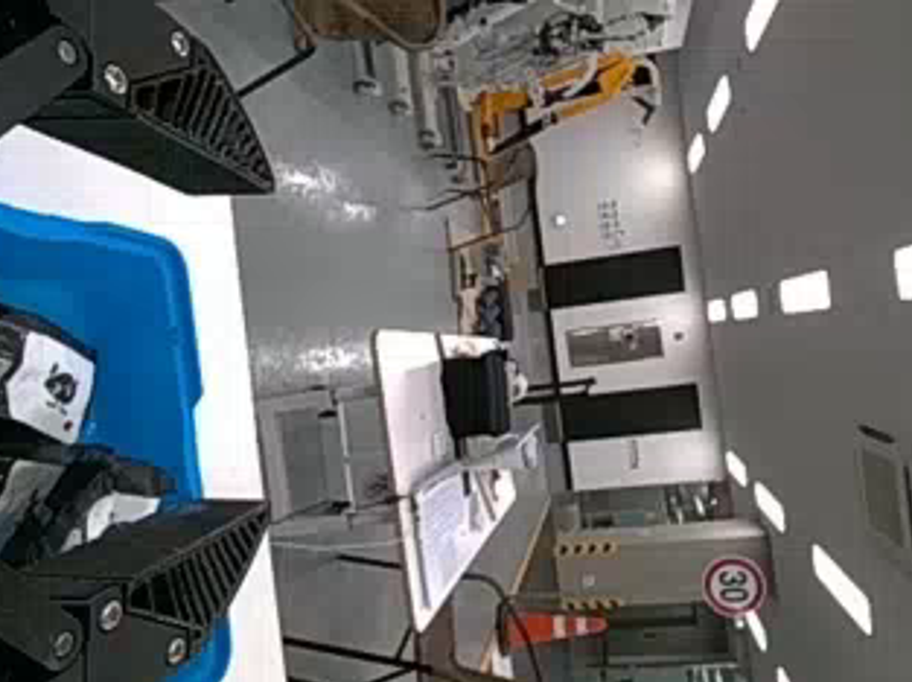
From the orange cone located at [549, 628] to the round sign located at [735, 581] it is 5 ft.
